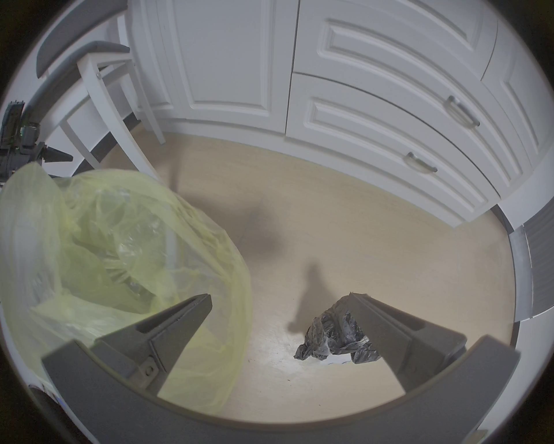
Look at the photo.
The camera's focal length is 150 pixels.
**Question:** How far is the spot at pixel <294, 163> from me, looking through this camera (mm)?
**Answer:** around 474 millimetres

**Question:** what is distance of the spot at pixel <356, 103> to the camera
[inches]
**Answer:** around 10 inches

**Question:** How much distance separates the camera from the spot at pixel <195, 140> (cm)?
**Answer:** around 52 centimetres

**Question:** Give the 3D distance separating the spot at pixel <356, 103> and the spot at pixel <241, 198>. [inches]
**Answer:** around 15 inches

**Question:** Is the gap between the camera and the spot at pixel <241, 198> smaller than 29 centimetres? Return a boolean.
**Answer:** false

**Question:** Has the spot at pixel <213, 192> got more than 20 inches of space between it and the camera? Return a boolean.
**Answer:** false

